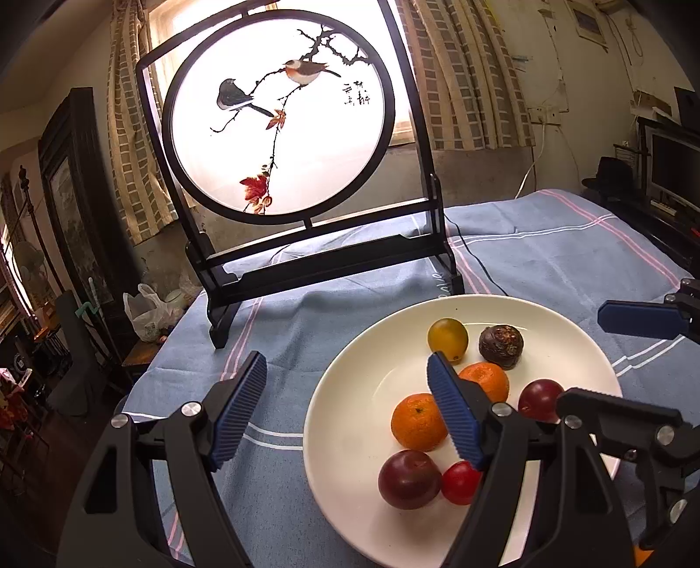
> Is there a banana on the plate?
No, there isn't.
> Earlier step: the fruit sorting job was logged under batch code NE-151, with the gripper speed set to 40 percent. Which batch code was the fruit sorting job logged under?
The job was logged under batch code NE-151.
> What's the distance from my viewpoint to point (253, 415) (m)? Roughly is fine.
Approx. 0.22 metres
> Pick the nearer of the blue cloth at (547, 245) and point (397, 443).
Point (397, 443)
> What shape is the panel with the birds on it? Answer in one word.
Round
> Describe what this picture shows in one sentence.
Black gripper jaws with blue pads reach toward a white plate of small fruits on a blue cloth, with a framed picture of birds on a branch standing behind it.
